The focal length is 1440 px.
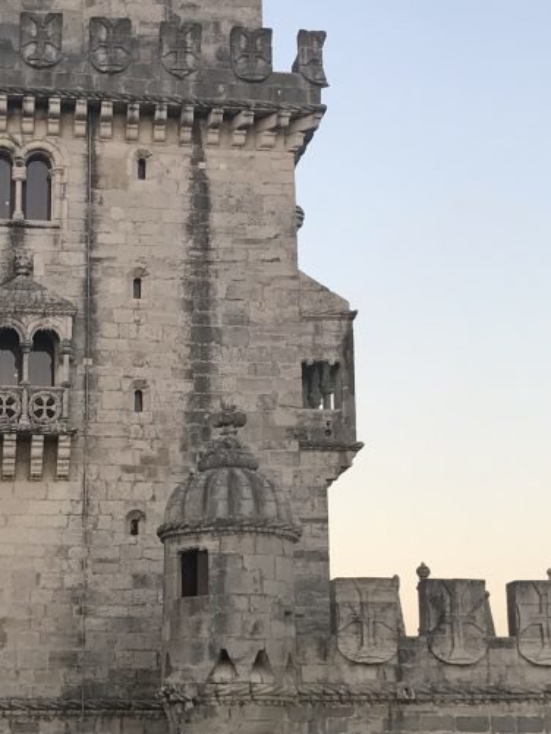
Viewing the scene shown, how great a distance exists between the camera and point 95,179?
27.4m

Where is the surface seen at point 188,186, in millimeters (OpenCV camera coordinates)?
(-1682, -3476, 27729)

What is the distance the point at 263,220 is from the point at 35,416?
19.4 feet

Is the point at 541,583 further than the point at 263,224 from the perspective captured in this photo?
No

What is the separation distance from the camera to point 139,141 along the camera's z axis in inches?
1093

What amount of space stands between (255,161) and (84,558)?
27.5 ft

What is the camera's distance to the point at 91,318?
26659 millimetres

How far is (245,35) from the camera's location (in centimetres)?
2845

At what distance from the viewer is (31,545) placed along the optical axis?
1005 inches

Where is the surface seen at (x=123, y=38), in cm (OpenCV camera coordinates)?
(-294, -638, 2783)

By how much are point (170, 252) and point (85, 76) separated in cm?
377

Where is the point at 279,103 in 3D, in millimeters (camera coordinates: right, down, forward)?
(67, -5101, 27890)

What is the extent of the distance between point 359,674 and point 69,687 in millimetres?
5679

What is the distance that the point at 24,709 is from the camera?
2486 centimetres

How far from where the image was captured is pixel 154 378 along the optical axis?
26653mm

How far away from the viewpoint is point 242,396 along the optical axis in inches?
1059

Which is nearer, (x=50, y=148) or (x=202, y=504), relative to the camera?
(x=202, y=504)

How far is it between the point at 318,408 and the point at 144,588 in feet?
19.6

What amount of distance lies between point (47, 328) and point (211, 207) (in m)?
4.14

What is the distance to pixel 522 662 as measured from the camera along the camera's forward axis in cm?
2305
